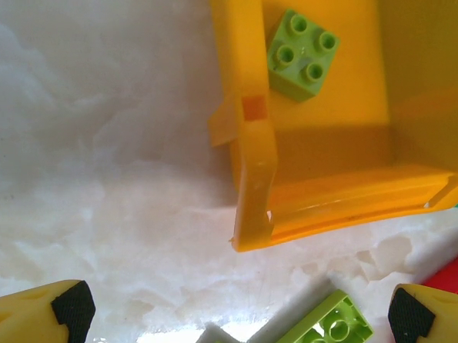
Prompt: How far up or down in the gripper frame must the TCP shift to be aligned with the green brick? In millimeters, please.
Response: up 66

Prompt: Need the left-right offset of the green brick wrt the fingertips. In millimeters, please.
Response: right 31

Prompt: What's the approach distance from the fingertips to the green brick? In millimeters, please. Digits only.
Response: 92

